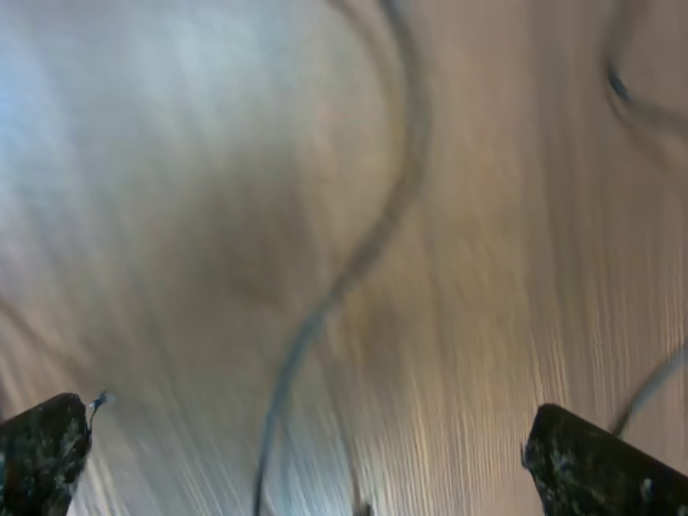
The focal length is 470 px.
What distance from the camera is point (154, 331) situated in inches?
8.03

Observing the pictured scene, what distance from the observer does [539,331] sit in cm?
24.9

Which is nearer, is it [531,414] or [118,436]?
[118,436]

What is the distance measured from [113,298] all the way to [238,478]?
111 mm

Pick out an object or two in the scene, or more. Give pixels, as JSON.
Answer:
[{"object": "cable strand", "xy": [328, 303]}]

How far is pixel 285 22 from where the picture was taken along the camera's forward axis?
0.606 feet

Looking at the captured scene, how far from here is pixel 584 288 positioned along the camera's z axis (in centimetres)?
24.8

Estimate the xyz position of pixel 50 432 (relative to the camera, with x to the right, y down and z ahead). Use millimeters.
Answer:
(-52, 31, 79)

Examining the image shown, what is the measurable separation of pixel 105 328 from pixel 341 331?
0.352 ft

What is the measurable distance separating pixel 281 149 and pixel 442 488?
20.3 centimetres

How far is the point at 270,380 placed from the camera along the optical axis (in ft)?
0.730

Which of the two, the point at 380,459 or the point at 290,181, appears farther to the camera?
the point at 380,459

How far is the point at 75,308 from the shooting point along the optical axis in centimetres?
19.4

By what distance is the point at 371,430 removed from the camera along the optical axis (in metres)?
0.242

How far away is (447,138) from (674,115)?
0.116m

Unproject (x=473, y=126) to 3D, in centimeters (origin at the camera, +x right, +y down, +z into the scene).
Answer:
(5.8, -5.9, 21.3)

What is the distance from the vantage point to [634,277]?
253mm

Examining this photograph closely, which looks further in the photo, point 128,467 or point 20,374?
point 128,467
